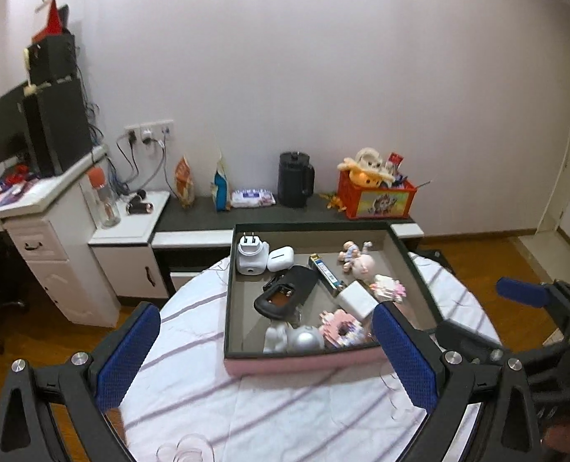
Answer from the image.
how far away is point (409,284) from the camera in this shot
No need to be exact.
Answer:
About 0.37 m.
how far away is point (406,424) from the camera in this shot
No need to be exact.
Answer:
About 0.22 m.
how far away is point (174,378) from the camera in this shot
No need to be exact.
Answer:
About 0.25 m.
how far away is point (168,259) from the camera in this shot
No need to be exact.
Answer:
About 0.98 m.
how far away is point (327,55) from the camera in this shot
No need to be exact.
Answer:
About 0.90 m.
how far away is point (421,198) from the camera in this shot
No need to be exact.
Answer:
About 1.41 m.
